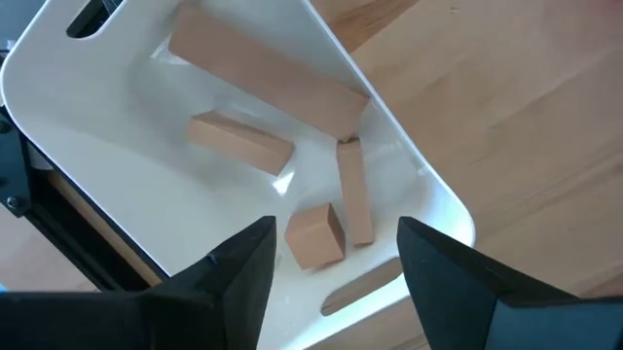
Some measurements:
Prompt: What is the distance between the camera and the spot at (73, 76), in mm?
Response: about 164 millimeters

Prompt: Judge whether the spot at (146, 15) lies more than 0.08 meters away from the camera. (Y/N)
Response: Y

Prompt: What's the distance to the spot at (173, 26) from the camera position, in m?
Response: about 0.193 meters

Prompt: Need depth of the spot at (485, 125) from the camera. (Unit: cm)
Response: about 19.6 centimeters

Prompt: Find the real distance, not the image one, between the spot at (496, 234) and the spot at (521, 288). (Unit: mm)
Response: about 180 millimeters

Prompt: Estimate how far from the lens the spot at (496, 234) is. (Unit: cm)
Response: about 21.8 centimeters

